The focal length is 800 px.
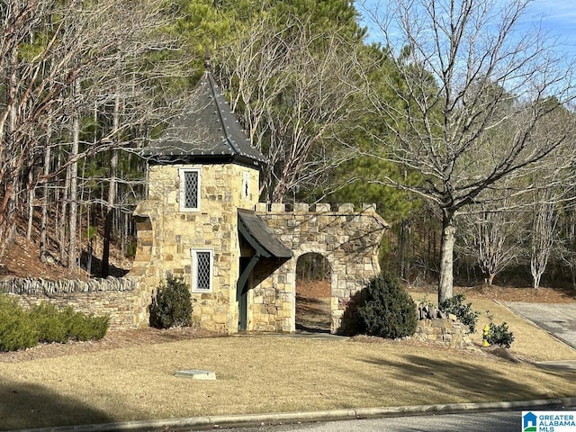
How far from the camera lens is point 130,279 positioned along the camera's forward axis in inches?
885

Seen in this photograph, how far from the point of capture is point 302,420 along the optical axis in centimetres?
1253

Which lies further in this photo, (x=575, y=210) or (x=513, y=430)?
(x=575, y=210)

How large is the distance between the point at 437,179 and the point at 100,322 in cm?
2241

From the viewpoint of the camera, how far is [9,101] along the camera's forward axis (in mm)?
18250

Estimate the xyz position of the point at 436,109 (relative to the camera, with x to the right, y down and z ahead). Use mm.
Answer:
(5890, -4217, 31688)

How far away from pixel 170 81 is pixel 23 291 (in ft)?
34.9

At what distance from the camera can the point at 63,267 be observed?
31.0m

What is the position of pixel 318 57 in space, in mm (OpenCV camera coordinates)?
(1154, -6080, 30672)

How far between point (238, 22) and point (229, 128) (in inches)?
256

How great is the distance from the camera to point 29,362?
15727 mm

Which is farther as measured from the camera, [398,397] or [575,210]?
[575,210]

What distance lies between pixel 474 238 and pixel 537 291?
14.8 ft

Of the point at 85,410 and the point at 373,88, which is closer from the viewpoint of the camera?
the point at 85,410

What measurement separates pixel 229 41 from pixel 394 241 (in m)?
28.3

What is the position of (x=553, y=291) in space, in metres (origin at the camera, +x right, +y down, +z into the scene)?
(14.91, 4.21, 44.94)

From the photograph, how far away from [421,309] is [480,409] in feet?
30.6

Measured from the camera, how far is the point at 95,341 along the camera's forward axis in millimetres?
19406

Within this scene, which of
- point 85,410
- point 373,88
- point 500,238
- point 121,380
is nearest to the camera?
point 85,410

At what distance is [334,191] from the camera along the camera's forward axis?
96.4 ft

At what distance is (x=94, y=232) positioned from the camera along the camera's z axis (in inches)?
1366

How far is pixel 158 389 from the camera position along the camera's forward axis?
13773 mm

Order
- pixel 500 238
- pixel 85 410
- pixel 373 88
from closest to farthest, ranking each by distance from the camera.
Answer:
1. pixel 85 410
2. pixel 373 88
3. pixel 500 238
